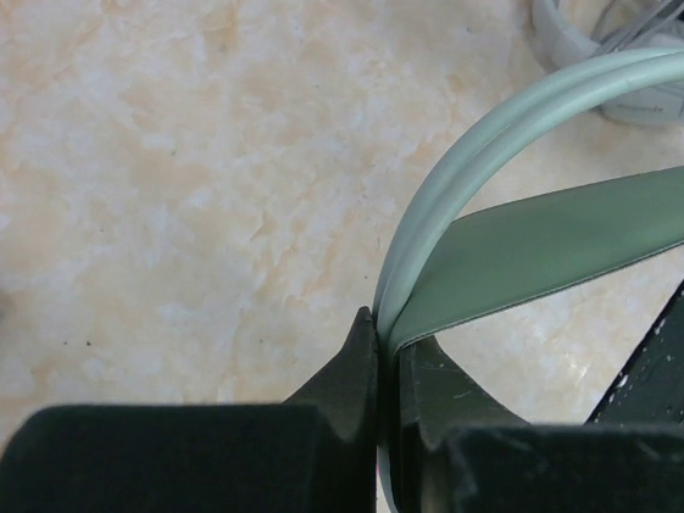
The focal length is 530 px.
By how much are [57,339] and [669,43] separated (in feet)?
1.70

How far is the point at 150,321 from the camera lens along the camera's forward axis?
1.339ft

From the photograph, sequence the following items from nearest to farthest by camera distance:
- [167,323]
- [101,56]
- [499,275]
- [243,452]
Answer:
[243,452]
[499,275]
[167,323]
[101,56]

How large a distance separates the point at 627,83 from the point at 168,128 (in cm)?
39.1

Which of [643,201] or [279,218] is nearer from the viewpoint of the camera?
[643,201]

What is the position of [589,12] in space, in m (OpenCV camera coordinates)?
(0.246, -0.243, 0.496)

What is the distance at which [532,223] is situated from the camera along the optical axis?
121 millimetres

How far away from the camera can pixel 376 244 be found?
434 millimetres

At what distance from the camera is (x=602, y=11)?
49.7 cm

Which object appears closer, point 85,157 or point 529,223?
point 529,223

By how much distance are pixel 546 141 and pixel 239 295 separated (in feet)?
0.99

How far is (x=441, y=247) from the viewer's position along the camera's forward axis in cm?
12.4

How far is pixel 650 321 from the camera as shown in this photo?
0.45 metres

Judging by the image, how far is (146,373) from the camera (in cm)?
40.2

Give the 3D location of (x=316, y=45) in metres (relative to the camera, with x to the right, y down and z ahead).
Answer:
(-0.021, -0.184, 0.461)

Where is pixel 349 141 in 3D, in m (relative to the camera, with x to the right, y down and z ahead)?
(0.007, -0.097, 0.448)

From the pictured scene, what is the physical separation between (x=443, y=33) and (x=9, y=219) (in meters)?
0.39

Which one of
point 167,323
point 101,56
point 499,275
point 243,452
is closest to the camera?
point 243,452

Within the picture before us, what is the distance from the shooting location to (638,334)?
44.2 cm

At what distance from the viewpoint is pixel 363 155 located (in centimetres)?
44.7

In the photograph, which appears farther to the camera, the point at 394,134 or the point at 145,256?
the point at 394,134

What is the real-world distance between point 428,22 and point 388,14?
3.8cm

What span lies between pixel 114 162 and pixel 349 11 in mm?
239
